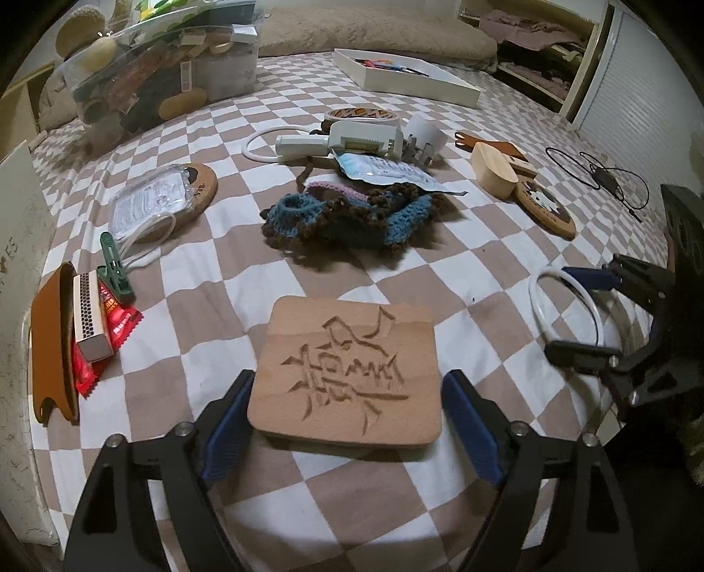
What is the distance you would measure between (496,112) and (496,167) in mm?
457

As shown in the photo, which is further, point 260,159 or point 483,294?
point 260,159

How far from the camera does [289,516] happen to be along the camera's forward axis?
8.1 centimetres

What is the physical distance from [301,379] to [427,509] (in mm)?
80

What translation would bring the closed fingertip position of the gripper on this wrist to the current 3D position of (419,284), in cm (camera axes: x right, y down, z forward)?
(4.1, -4.5, 2.4)

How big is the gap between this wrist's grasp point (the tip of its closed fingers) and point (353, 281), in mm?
50

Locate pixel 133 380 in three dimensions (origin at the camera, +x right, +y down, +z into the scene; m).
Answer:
(-0.111, 0.040, 0.102)

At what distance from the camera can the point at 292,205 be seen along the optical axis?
0.154 metres

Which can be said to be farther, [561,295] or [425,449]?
[561,295]

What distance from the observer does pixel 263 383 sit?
98mm

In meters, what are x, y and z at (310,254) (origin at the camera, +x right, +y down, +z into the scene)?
(-0.023, -0.029, 0.158)

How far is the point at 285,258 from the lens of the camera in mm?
155

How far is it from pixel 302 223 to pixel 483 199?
17.9cm

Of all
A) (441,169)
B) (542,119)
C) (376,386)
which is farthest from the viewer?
(542,119)

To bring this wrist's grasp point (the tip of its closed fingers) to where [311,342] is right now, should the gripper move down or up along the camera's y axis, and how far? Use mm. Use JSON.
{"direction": "up", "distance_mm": 18}

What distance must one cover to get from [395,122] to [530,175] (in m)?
0.183

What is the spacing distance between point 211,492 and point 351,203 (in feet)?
0.515

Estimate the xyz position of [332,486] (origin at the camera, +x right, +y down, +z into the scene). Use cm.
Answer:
(-0.7, 7.4, 9.1)

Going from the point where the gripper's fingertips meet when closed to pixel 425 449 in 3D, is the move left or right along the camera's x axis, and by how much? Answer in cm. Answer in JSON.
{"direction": "right", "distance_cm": 3.4}

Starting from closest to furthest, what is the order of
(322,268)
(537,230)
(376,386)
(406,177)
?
1. (376,386)
2. (322,268)
3. (406,177)
4. (537,230)

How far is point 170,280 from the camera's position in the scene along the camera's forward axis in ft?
0.453

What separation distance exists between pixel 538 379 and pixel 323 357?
0.403 feet

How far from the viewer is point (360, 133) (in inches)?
7.27

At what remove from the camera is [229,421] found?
0.079 meters

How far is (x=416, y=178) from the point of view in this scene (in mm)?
177

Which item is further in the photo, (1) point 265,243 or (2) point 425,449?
(1) point 265,243

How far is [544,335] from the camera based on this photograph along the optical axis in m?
0.141
